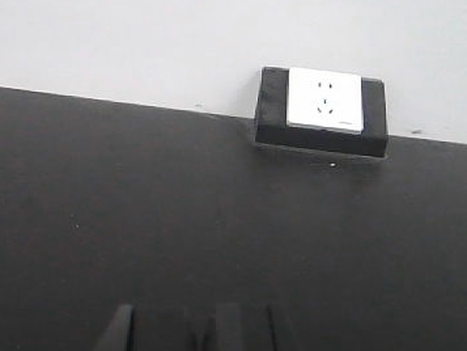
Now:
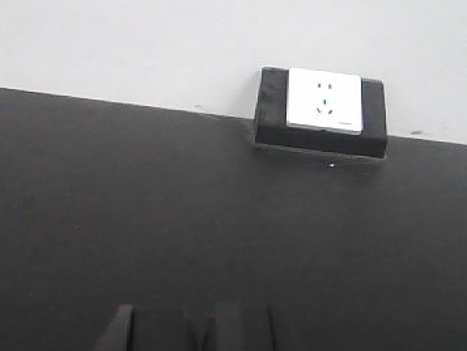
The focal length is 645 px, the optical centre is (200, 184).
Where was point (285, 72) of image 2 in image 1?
[286, 72]
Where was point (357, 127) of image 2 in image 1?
[358, 127]
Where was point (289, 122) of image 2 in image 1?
[290, 121]
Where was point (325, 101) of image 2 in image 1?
[325, 100]
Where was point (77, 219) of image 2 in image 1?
[77, 219]
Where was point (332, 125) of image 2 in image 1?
[333, 124]
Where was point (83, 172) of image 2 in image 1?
[83, 171]
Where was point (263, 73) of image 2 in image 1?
[263, 73]
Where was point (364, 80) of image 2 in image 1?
[364, 79]
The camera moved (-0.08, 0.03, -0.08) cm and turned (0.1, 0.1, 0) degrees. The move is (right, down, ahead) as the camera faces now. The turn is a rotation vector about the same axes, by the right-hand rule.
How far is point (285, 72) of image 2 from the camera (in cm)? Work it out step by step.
Match in image 1: (286, 72)
Lens distortion: small
Corrected for the turn = (286, 72) rotated by (-0.1, -0.1, 0) degrees = (285, 73)
Disparity in y = 73 - 72 = 1 px, too small to triangulate
Estimated depth ~ 77.5 cm
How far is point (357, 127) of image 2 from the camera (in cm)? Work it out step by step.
Match in image 1: (358, 127)
Lens distortion: small
Corrected for the turn = (358, 127) rotated by (-0.1, -0.1, 0) degrees = (357, 128)
Disparity in y = 128 - 127 = 1 px, too small to triangulate
Estimated depth ~ 72.7 cm
